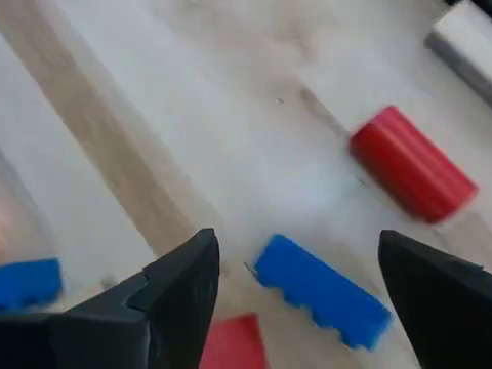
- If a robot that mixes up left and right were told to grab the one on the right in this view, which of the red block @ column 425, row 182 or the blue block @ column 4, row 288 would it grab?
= the blue block
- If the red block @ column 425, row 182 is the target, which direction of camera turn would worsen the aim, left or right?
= left
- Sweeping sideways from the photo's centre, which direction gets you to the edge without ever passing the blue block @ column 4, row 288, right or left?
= right
